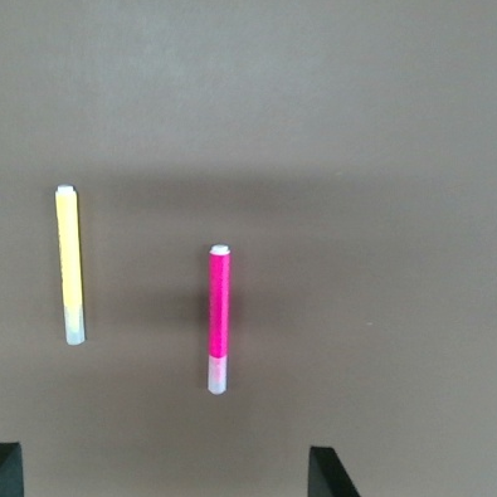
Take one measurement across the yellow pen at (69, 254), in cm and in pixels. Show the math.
Actual span ≈ 13.2 cm
Opposite edges: (66, 185), (75, 343)
Apparent span = √((75 − 66)² + (343 − 185)²) = 158 px
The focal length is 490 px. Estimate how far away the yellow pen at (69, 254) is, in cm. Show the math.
Depth = focal length × actual span ÷ apparent span = 490 × 13.2 ÷ 158 = 40.9 cm
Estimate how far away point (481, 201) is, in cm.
38.5
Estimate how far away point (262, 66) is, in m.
0.35
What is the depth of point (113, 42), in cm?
34.9
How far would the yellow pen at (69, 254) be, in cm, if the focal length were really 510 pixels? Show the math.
Depth = focal length × actual span ÷ apparent span = 510 × 13.2 ÷ 158 = 42.6 cm
